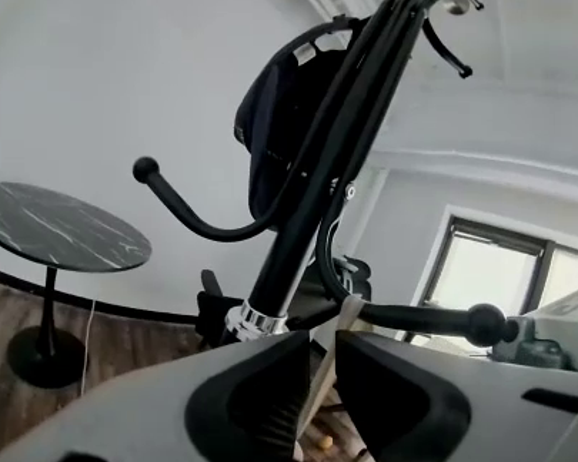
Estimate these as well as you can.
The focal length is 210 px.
From where the picture was taken, the ball-tipped hook at pixel x=435, y=321 is about 0.1 meters away.
Weighing the spot at x=193, y=99 against the spot at x=357, y=240 for camera distance, the nearer is the spot at x=193, y=99.
The spot at x=468, y=214 has a depth from the camera of 1.5 meters.
Measured from the camera, the spot at x=157, y=104 is 1.1 meters away.
The camera sees the spot at x=437, y=150 at a depth of 1.3 meters.
Relative to the camera, the spot at x=244, y=173 sits at a depth of 1.6 meters.
The picture puts the spot at x=254, y=245 at a depth of 1.8 meters.
